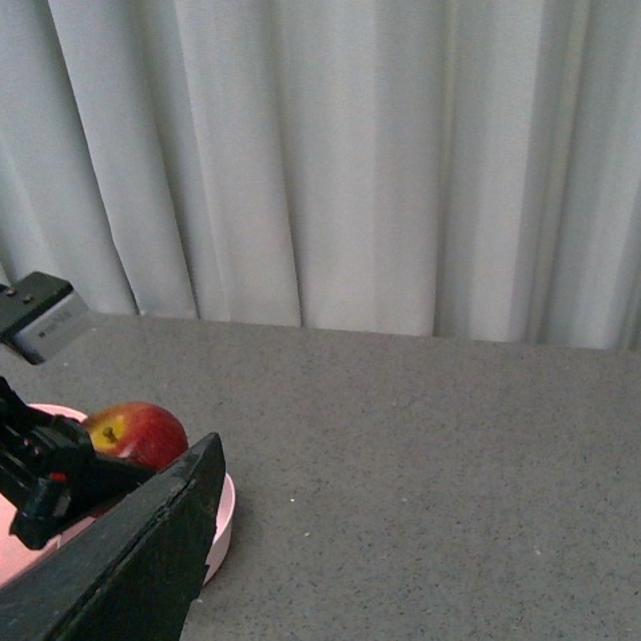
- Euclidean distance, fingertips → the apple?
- Approximately 30 cm.
